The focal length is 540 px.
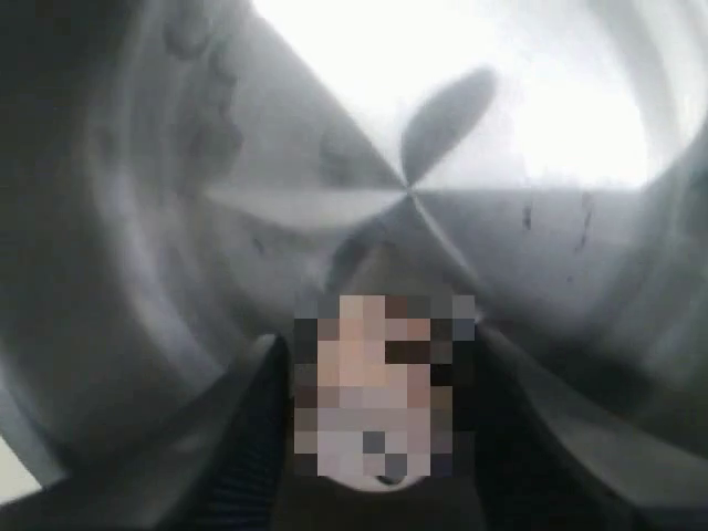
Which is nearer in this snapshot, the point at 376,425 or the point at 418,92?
the point at 376,425

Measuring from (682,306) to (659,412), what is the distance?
0.025m

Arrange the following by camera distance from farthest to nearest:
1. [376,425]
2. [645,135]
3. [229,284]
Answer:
[229,284], [645,135], [376,425]

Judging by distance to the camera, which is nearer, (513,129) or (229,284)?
(513,129)

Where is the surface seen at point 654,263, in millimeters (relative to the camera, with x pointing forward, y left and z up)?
(128, -70, -5)

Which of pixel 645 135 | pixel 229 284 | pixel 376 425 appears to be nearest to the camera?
pixel 376 425

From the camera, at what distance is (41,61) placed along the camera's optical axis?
0.123 meters

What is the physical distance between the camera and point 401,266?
0.140 meters

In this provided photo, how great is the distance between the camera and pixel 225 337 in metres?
0.150

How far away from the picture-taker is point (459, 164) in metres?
0.130

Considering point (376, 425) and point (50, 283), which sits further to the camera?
point (50, 283)

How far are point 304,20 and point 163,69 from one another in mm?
36

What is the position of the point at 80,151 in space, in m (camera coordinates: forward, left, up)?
(0.131, 0.065, 0.022)

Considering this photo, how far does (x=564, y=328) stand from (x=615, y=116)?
0.052 m

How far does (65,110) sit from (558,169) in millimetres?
115

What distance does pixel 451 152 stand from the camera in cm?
13.0

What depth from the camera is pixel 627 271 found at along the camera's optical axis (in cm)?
13.1

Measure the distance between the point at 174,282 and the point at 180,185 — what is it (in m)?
0.026

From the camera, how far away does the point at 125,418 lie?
5.17 inches

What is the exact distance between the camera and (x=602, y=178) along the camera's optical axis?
0.126m

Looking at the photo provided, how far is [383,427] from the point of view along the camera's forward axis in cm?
9.1

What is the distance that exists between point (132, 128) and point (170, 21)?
2.7 centimetres

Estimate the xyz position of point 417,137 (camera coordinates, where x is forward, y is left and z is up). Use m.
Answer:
(0.131, -0.016, 0.025)
